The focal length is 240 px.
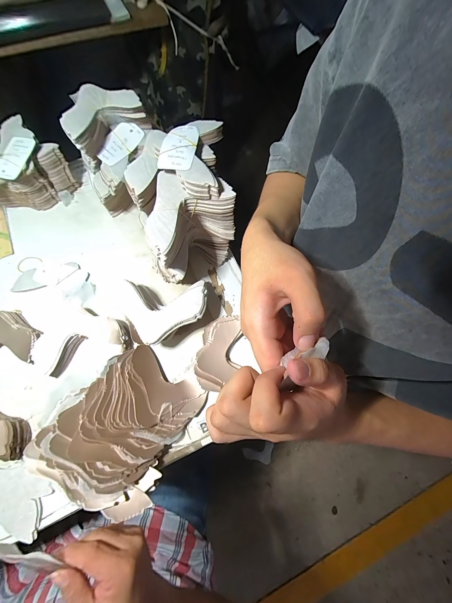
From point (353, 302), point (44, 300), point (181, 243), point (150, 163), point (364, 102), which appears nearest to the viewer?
point (364, 102)

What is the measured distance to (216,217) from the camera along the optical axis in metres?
0.403

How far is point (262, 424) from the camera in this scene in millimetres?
146

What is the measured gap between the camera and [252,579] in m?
1.045

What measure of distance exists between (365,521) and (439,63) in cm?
161.3

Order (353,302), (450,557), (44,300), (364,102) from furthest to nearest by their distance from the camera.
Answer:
(450,557)
(44,300)
(353,302)
(364,102)

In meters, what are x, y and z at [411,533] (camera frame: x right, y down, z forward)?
(0.850, 1.065, 1.099)

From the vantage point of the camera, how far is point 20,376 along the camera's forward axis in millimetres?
444

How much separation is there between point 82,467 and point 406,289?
44.3 centimetres

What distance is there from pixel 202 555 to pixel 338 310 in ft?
2.108

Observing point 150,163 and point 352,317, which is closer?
point 352,317

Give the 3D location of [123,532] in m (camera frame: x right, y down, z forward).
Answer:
(-0.120, 0.271, 0.281)

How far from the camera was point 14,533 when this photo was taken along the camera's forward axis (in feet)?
1.205

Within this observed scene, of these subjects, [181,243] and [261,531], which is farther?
[261,531]

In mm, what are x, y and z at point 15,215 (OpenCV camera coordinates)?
(-485, -198, 553)

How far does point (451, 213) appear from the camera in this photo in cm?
16.3

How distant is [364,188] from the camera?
8.10 inches

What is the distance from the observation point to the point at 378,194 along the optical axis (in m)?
0.197

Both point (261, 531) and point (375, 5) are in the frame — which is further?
point (261, 531)

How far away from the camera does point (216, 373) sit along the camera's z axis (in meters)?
0.430

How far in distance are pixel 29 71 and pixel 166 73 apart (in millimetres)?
358

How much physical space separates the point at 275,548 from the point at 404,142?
1.549 m

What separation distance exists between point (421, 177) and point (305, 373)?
16.2cm
